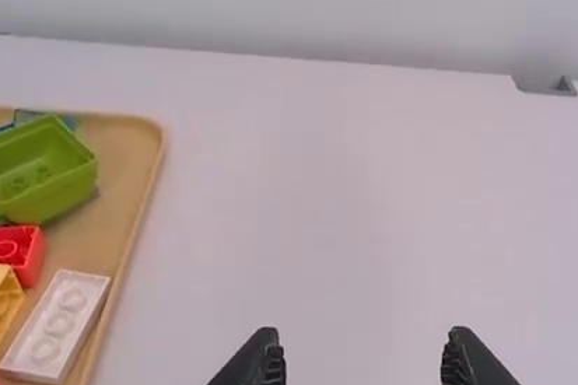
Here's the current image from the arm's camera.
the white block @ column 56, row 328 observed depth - 30.7 centimeters
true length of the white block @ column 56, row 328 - 6.6 centimeters
